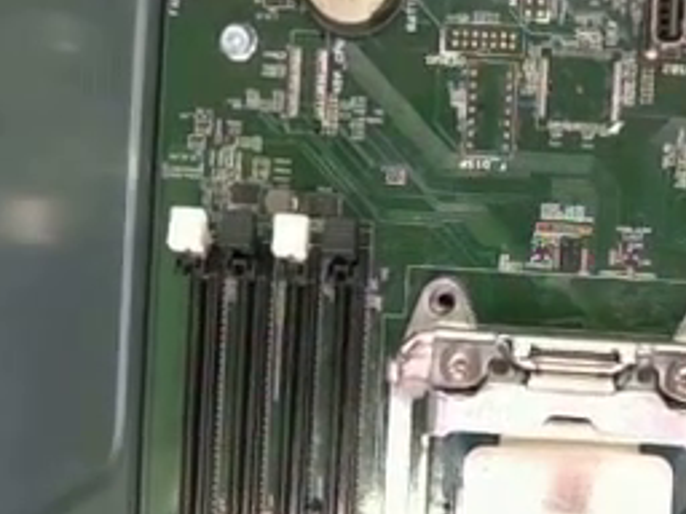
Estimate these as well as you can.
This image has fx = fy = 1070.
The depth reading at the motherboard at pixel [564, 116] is 22 cm.
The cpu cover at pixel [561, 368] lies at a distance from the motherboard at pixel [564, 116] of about 5 cm.
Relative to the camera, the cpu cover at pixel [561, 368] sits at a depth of 21 cm.
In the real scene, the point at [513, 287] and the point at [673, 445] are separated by 5 cm, point to point.
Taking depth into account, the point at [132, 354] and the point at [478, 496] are 8 cm apart.
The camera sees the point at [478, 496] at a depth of 21 cm.
